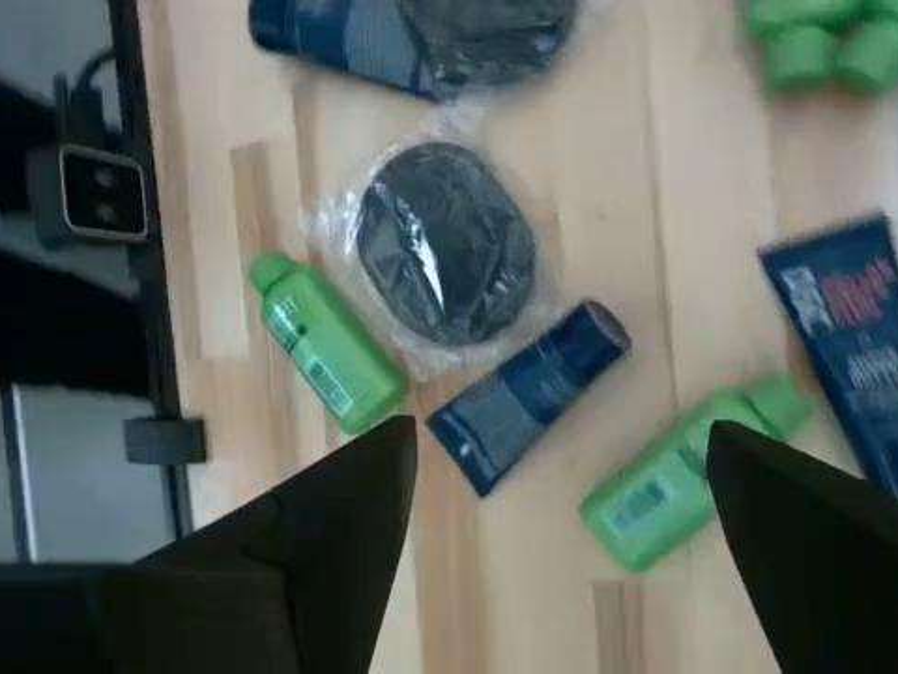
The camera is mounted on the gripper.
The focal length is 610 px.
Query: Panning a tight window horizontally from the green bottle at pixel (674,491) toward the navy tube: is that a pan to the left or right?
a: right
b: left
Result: b
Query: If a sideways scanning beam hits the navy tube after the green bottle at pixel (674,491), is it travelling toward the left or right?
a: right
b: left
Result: b
